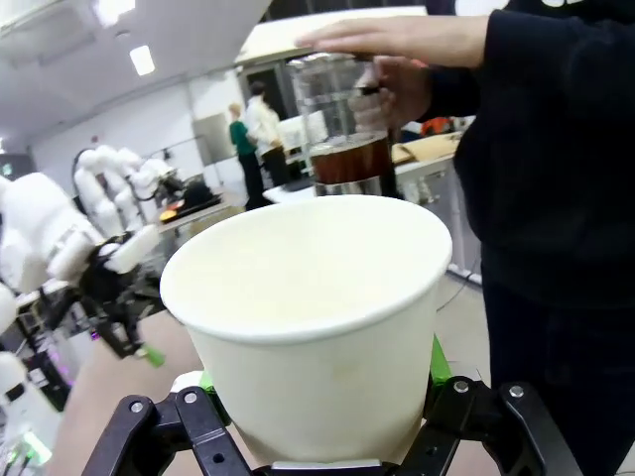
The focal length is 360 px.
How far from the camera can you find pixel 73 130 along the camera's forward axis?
5074mm

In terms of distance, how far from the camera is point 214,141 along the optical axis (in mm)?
5933

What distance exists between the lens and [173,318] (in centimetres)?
79.0

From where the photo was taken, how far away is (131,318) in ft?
1.42

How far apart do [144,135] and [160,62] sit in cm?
171.1

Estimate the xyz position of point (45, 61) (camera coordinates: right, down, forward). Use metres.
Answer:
(-2.544, -1.721, 2.364)

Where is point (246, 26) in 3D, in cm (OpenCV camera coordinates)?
(-88.8, -275.9, 391.3)

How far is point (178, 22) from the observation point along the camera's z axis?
9.858 ft

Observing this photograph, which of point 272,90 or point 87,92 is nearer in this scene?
point 87,92

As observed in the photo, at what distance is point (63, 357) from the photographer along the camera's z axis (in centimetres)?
190.7

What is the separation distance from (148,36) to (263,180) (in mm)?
2395

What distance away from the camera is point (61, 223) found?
403 millimetres

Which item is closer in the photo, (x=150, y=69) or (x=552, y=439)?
(x=552, y=439)

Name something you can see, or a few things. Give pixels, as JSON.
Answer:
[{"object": "amber-brown drink", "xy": [349, 160]}, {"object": "cup", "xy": [317, 317]}]

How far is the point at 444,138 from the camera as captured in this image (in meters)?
1.83

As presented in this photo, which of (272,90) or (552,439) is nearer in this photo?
(552,439)

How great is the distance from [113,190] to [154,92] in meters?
3.89

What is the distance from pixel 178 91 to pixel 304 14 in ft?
8.62
